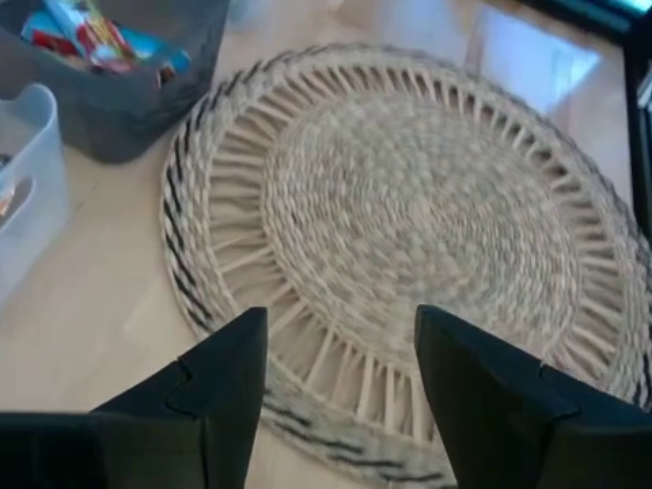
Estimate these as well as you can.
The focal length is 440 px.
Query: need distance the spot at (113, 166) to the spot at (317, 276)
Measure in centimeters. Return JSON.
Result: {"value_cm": 15.4}
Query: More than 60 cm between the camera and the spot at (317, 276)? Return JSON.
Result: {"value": false}
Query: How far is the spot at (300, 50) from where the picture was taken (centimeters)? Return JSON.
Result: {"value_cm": 39.8}
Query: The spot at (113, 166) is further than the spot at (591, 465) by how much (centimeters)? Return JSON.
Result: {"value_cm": 23.1}
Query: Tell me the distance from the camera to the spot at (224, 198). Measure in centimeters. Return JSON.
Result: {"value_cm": 29.0}
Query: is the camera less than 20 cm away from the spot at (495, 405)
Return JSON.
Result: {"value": true}
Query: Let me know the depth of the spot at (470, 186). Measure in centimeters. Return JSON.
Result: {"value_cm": 36.5}
